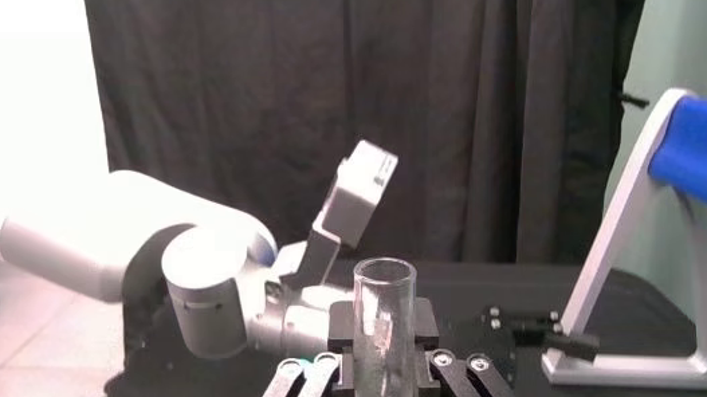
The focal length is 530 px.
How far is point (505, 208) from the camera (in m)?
1.00
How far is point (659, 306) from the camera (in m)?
0.62
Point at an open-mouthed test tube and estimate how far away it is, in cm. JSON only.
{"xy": [384, 329], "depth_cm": 14.5}
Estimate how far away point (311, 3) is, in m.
1.18
